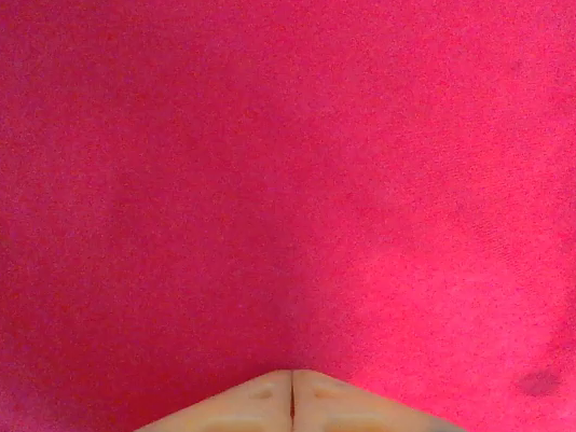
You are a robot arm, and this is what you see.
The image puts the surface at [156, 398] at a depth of 85 mm.
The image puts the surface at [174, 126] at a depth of 72 mm.
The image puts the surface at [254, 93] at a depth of 74 mm.
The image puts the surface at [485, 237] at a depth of 97 mm.
